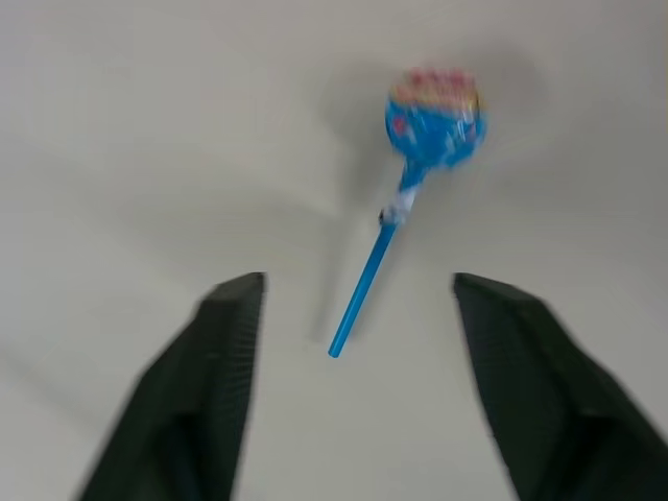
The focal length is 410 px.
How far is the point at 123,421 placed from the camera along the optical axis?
63 mm

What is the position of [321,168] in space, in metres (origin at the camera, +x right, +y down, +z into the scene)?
(-0.003, -0.027, 0.133)

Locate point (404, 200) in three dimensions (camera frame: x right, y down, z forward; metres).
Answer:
(0.020, -0.014, 0.114)

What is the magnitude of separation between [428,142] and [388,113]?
1.3 centimetres

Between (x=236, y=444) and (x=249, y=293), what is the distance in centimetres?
2.9

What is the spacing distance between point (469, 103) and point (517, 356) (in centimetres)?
6.4

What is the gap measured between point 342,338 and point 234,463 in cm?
5.8

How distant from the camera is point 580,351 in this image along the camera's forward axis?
0.07 metres

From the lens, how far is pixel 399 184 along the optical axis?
0.378 ft

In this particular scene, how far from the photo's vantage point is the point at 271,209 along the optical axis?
0.14m

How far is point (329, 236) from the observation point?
0.451 feet

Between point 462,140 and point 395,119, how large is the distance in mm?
18

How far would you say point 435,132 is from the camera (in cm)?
10.5

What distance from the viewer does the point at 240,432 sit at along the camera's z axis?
80 mm

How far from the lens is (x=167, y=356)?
70 millimetres

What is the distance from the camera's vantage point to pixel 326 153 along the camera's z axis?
132 mm

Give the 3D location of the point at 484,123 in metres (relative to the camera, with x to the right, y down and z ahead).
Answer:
(0.040, -0.034, 0.107)
